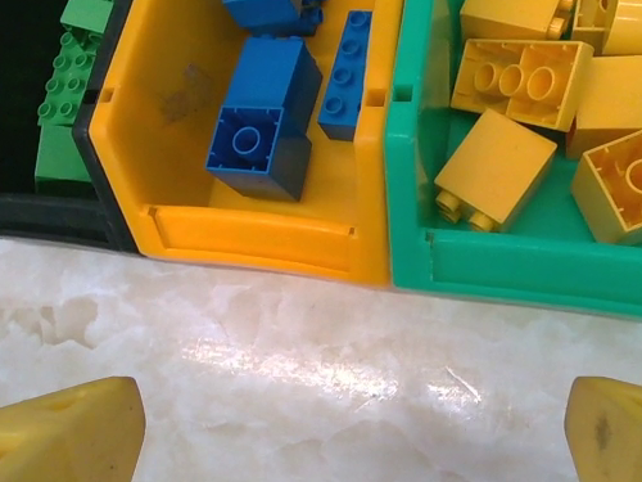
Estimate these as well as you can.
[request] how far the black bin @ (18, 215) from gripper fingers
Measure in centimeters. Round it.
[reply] 24
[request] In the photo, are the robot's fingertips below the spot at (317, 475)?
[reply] no
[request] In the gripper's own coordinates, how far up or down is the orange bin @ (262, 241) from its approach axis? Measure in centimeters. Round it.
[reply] down: 3
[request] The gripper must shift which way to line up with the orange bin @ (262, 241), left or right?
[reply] left
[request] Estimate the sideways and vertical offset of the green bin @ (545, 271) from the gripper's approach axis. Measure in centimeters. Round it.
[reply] right: 7 / down: 2
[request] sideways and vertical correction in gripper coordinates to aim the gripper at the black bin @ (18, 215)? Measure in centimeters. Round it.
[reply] left: 17 / down: 4
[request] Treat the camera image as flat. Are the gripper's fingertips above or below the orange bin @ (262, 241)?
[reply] below
